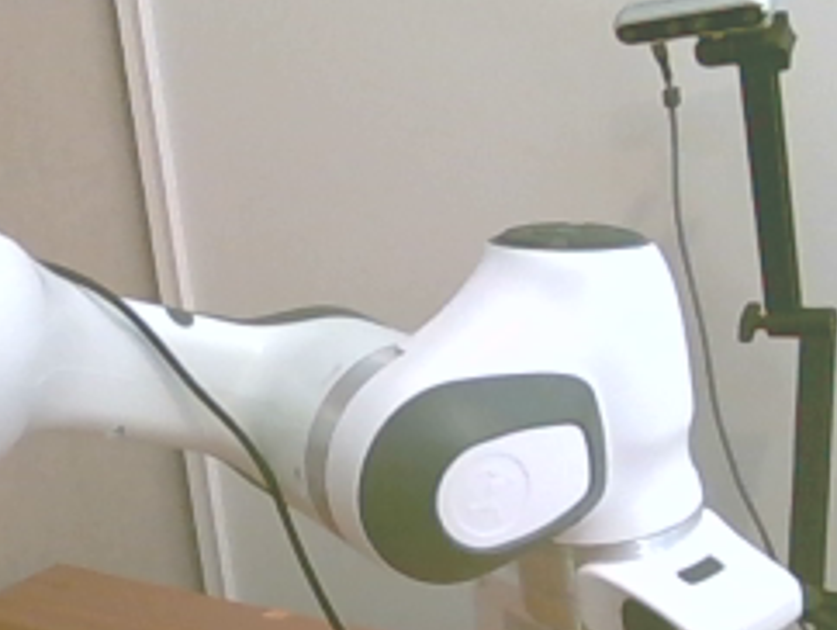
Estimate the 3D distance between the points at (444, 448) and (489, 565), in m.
0.056
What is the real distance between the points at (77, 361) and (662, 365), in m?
0.240
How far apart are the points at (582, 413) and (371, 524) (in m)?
0.093
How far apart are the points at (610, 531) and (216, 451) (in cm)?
17.8
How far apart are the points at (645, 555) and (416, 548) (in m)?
0.117
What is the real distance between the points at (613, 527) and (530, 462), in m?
0.074
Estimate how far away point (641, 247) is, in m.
0.555
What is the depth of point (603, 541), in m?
0.581
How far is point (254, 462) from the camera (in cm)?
61.9
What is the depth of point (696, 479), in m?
0.595
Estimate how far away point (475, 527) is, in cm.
52.7
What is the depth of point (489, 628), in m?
0.713
